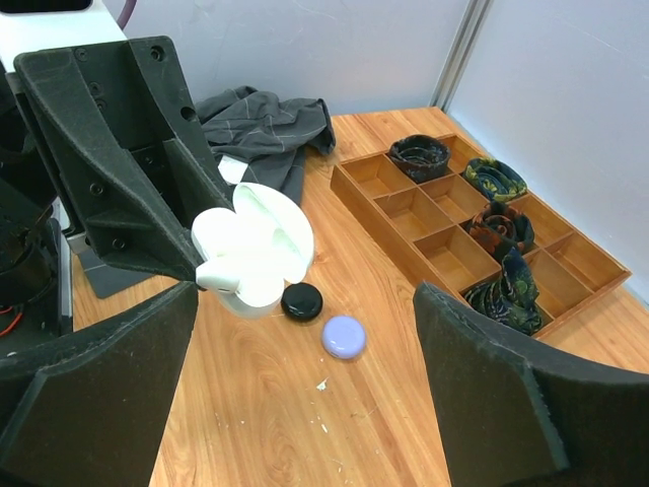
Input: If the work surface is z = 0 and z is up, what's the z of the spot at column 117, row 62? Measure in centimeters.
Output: Its height is 30.1 cm.
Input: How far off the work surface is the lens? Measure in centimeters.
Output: The camera is at 40.0 cm.
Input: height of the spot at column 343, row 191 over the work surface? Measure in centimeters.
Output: It's 1.9 cm up.
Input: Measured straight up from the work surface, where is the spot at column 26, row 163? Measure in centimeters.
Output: It's 20.7 cm up.
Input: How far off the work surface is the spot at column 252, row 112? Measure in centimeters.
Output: Its height is 6.8 cm.
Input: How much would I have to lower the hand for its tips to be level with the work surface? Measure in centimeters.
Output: The tips are 27.6 cm up.
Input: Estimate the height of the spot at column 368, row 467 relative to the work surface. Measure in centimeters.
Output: It's 0.0 cm up.
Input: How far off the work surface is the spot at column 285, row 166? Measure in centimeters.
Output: Its height is 3.3 cm.
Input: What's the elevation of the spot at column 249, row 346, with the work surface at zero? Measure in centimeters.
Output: Its height is 0.0 cm.
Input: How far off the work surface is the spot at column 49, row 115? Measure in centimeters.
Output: It's 29.6 cm up.
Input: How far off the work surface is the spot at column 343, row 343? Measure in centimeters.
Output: It's 1.8 cm up.
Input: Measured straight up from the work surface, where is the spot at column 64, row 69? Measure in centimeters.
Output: It's 30.7 cm up.
